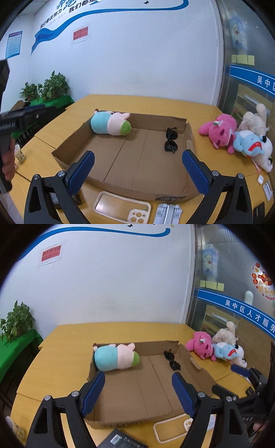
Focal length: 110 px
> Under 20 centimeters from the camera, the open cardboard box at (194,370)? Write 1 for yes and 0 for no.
0
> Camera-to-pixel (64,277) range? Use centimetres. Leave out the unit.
56.8
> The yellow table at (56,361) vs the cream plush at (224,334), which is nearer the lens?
yellow table
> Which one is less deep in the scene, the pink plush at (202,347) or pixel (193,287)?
pink plush at (202,347)
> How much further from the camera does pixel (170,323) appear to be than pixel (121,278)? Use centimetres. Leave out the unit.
29.9
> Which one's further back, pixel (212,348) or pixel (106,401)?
pixel (212,348)
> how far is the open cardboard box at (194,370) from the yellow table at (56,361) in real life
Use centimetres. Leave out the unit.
63.5
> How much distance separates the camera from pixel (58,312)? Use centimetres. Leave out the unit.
69.3
